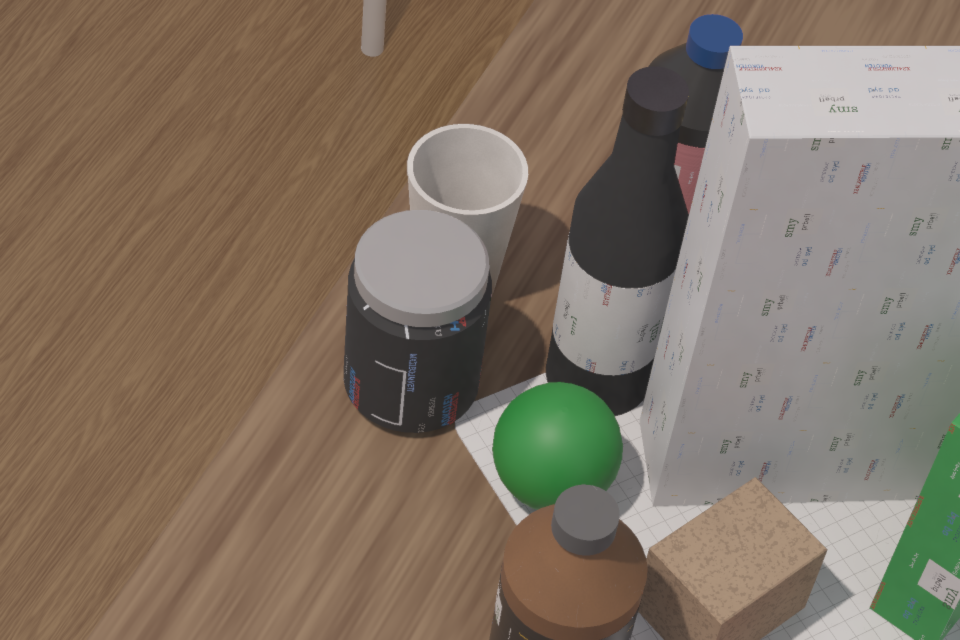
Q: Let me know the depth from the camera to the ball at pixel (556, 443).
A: 108.9 cm
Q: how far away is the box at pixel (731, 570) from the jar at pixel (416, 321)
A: 20.2 cm
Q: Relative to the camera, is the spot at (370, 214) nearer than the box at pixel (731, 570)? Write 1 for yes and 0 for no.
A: 0
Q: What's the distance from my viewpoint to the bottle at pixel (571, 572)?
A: 97.2 cm
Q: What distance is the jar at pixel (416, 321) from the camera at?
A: 108.4 cm
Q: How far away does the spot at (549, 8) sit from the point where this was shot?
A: 138.0 cm
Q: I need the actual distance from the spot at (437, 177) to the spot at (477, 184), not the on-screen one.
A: 2.4 cm
